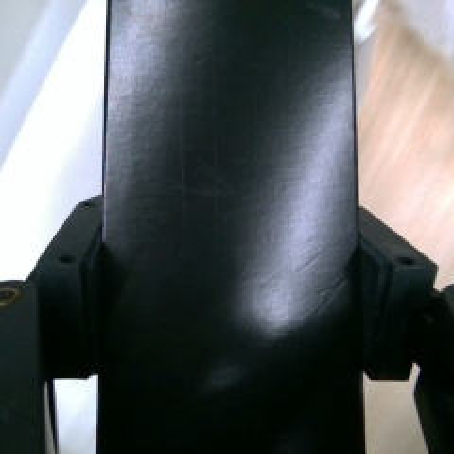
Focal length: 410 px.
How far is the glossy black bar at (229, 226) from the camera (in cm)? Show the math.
Physical span ≈ 5.3 cm
Opposite edges: (104, 226), (356, 226)
Apparent span = 356 − 104 = 252 px
Depth = focal length × physical span / apparent span = 410 × 5.3 / 252 = 8.6 cm
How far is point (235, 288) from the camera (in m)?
0.085
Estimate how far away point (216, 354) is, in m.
0.084
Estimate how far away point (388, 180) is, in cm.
22.9
